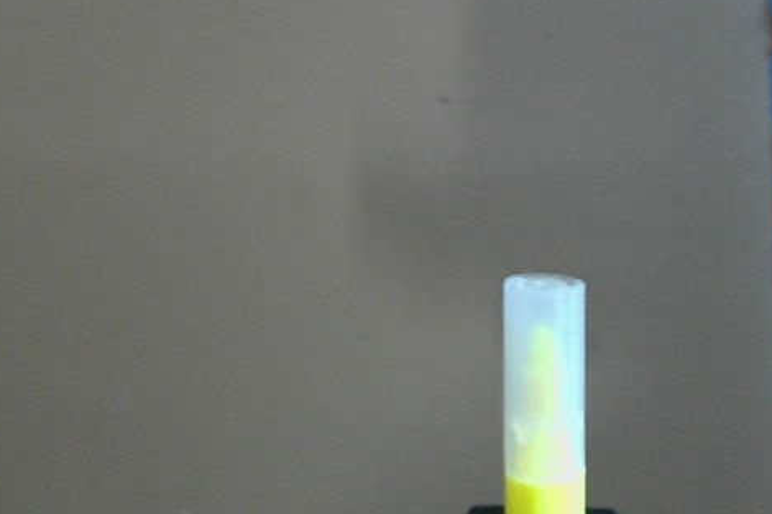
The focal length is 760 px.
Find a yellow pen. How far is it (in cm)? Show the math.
Position in the image: (542, 302)
Edges: (505, 408), (583, 408)
Span in pixels = 583 - 505 = 78 px
Actual span ≈ 1.3 cm
Distance from the camera = focal length · actual span / span in pixels = 760 · 1.3 / 78 = 12.7 cm
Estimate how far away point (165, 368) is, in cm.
25.7
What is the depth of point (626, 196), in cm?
24.3
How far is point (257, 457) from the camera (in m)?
0.250
